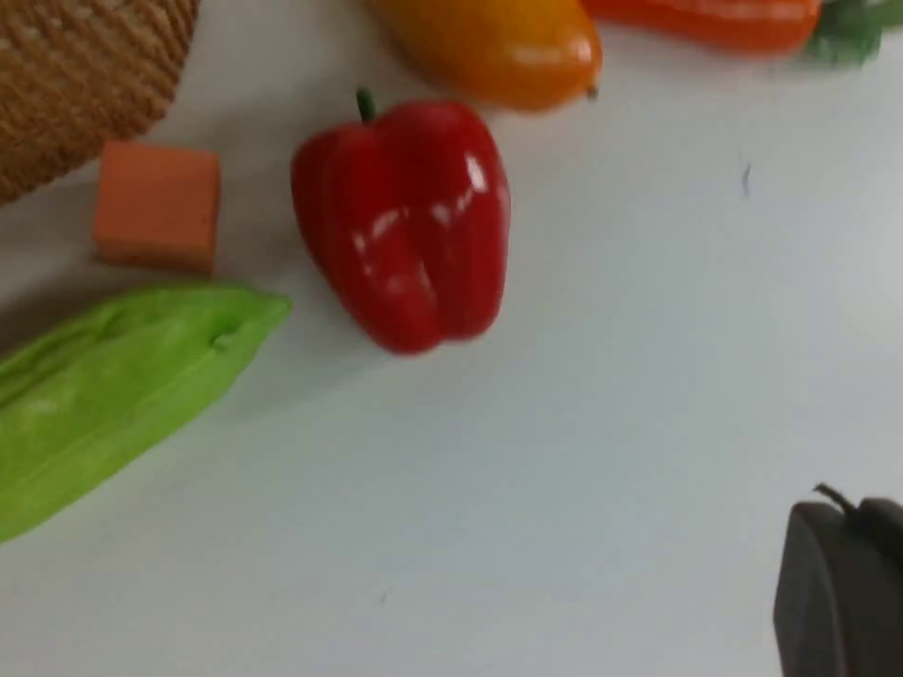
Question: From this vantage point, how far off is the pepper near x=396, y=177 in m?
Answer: approximately 0.27 m

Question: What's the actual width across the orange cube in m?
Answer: approximately 0.04 m

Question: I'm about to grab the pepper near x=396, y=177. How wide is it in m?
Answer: approximately 0.07 m

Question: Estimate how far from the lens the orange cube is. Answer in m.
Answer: approximately 0.28 m

